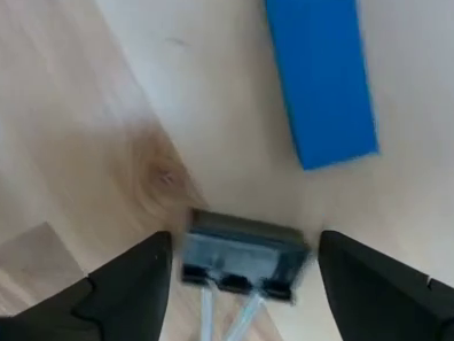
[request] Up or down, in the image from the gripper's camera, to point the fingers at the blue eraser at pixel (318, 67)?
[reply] up
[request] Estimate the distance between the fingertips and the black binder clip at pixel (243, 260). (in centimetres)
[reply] 0.5 cm
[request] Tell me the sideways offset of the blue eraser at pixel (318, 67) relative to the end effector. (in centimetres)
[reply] 1.6 cm right
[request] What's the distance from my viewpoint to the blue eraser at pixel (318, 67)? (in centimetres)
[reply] 9.2 cm
